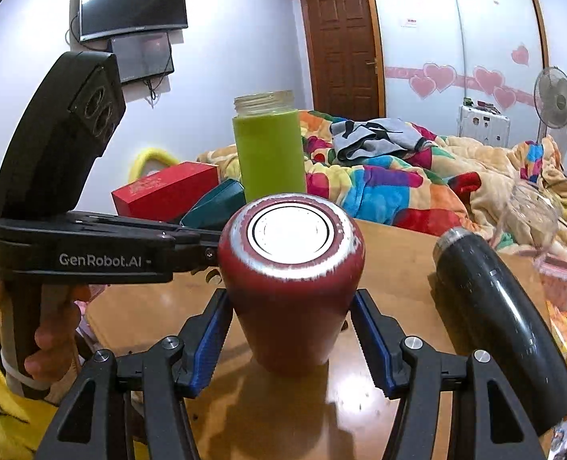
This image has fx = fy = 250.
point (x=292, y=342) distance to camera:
102 millimetres
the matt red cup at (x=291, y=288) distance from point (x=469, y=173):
650 millimetres
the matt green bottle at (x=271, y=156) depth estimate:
205 millimetres
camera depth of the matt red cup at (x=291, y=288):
80 millimetres
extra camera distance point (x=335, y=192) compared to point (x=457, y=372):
482 millimetres
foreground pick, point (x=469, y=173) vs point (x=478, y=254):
Point (x=478, y=254)
